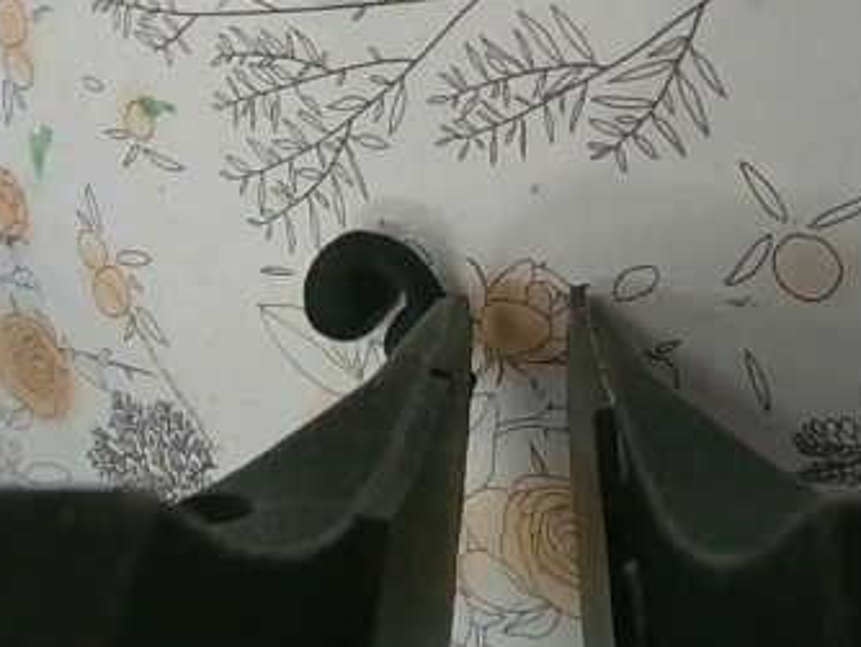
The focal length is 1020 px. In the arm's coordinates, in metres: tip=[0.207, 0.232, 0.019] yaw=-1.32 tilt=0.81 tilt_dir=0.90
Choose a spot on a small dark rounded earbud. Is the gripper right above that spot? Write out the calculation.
Small dark rounded earbud: pixel (364, 271)
Going straight down, the gripper lands at: (549, 307)
Gap right in the image ≈ -0.029 m
Gap up in the image ≈ 0.002 m
Image right, in the arm's axes = (cos(yaw), sin(yaw)) = (cos(-1.32), sin(-1.32)) = (0.248, -0.969)
Image up, in the arm's axes = (-sin(yaw), cos(yaw)) = (0.969, 0.248)
Move = gap right × image right + gap up × image up = -0.029 × (0.248, -0.969) + 0.002 × (0.969, 0.248) = (-0.005, 0.029) m
Goal = tip + move = (0.207, 0.232) + (-0.005, 0.029) = (0.202, 0.261) m
Length of the move = √((-0.005)² + 0.029²) = 0.029 m
Lined up (within 0.02 m)? 0.029 ≥ 0.02, so no
